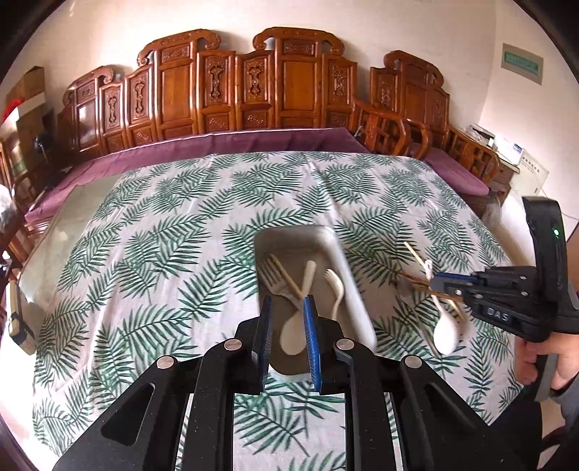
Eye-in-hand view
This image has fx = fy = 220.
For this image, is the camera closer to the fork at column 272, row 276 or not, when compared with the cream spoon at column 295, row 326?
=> No.
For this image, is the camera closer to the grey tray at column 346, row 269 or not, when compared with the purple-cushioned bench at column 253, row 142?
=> Yes.
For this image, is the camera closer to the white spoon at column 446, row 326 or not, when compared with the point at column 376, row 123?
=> Yes.
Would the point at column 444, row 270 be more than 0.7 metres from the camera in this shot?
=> No.
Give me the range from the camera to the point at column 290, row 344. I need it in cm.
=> 25 centimetres.
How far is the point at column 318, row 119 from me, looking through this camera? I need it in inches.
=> 45 inches.
